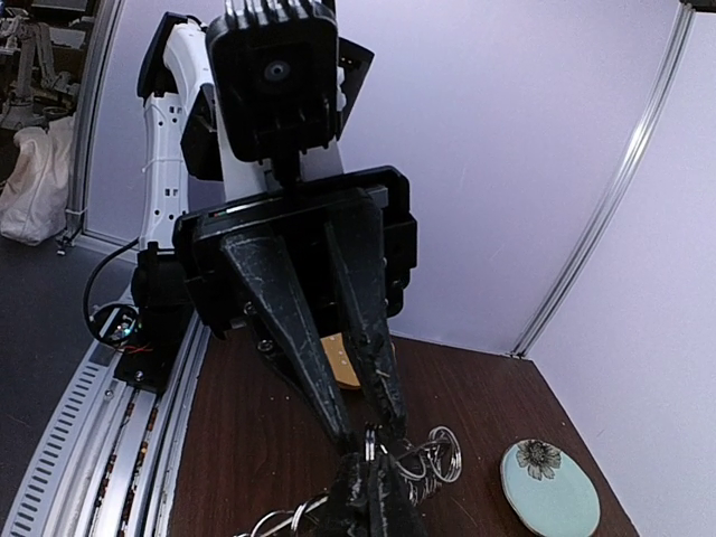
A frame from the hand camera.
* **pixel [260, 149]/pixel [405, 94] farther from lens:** pixel [405, 94]
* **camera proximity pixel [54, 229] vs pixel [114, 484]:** pixel [114, 484]
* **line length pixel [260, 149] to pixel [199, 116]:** 7.1 in
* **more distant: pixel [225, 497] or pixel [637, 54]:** pixel [637, 54]
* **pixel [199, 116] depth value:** 9.8 in
